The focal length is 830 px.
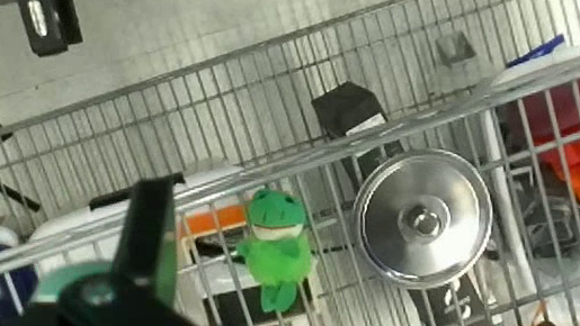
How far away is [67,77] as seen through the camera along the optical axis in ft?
4.02

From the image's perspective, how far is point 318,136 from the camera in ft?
4.06

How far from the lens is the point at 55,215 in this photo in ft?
4.11

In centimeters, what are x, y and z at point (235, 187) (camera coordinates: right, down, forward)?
(-3.7, 1.6, 55.5)

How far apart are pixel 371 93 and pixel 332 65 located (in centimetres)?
12.9

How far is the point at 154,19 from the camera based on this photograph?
1.23 metres

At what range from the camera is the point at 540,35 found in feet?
4.20

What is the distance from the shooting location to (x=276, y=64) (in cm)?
123.0

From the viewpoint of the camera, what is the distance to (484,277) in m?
1.18

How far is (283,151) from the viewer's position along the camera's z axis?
3.952 feet

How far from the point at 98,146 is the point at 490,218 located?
77.4 cm

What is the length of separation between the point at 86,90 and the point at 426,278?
31.40 inches

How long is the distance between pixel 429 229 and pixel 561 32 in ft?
2.66

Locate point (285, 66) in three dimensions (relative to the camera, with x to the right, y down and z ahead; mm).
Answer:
(-7, -144, 1228)

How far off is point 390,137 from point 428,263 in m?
0.09

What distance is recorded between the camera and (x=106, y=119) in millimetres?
1229

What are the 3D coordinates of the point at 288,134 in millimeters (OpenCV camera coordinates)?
(-2, -44, 1256)

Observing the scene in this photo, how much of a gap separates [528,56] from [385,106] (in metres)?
0.23
